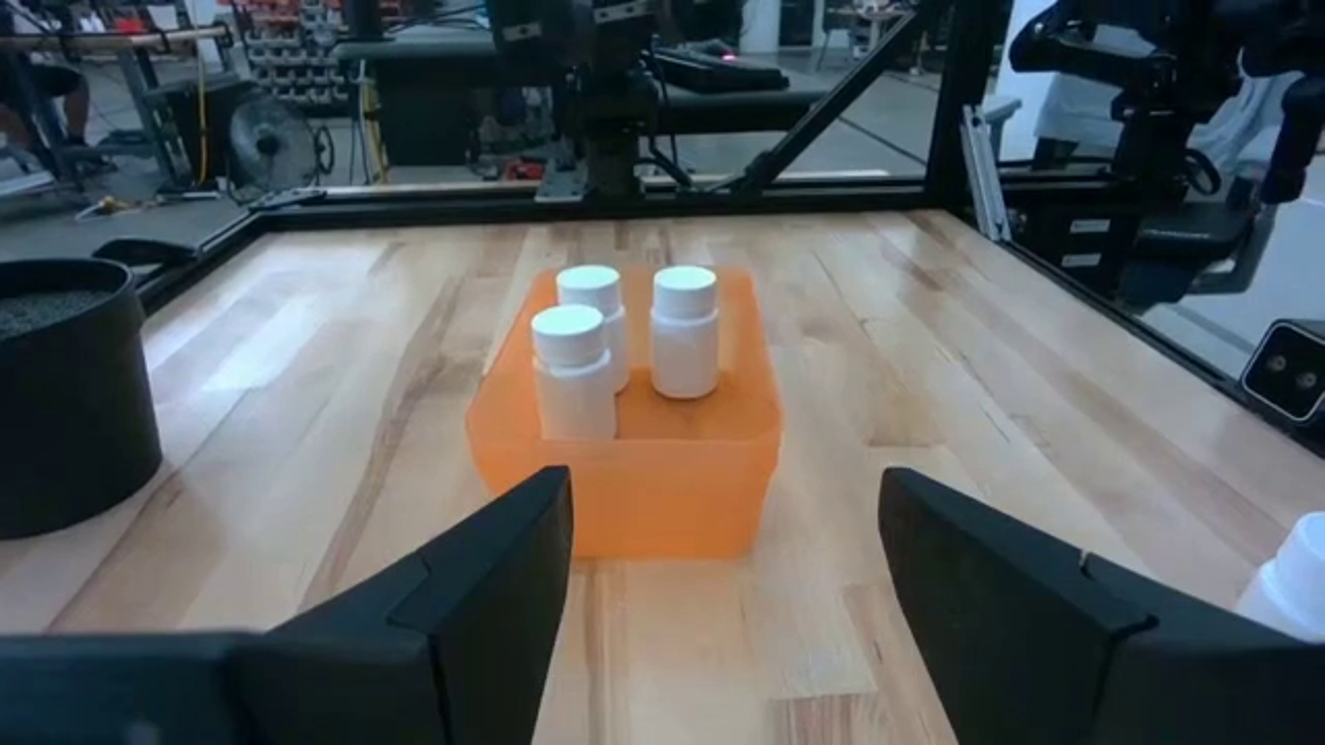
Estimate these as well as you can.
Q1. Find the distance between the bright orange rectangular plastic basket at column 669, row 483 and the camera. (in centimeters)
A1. Its depth is about 26.8 cm.

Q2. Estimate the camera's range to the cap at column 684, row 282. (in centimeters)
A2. Estimated at 37.1 cm.

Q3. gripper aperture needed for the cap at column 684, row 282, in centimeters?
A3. I'd put it at 3.3 cm.

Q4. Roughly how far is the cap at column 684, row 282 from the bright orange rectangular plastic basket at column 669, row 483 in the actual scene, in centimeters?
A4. My estimate is 14.0 cm.

